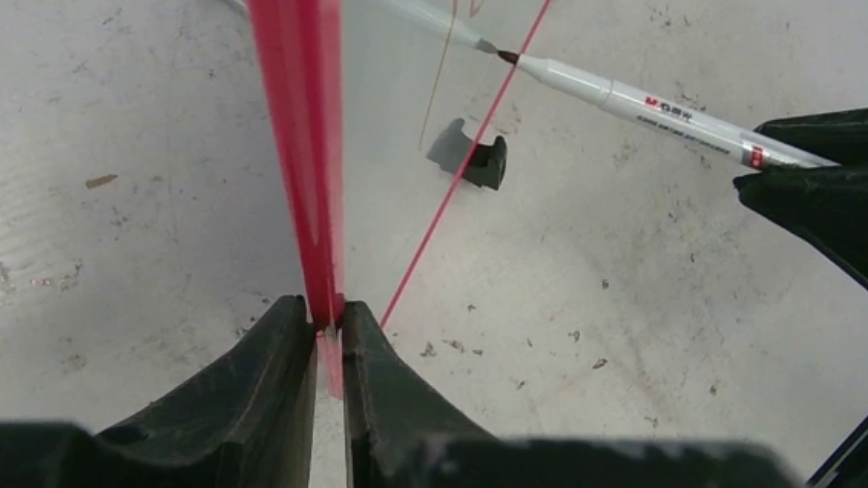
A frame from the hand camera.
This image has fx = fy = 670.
The marker located at (620, 98) has a depth from the camera of 20.0 cm.
Taken left-right from the claw, the marker located at (620, 98) is located 8.7 cm to the right.
